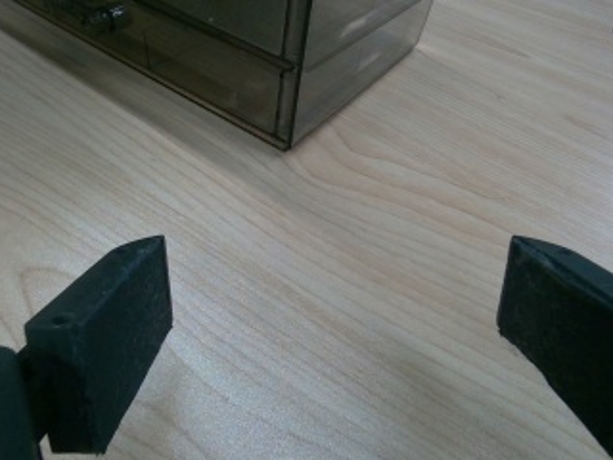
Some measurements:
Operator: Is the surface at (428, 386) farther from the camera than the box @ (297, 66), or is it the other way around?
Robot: box @ (297, 66)
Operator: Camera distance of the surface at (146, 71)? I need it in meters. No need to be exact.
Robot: 0.19
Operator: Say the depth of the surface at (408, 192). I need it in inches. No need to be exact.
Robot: 7
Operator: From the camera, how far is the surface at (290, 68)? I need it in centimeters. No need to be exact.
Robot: 14
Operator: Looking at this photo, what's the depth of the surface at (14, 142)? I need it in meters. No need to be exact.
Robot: 0.15
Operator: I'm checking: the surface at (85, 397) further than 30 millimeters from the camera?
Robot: Yep.
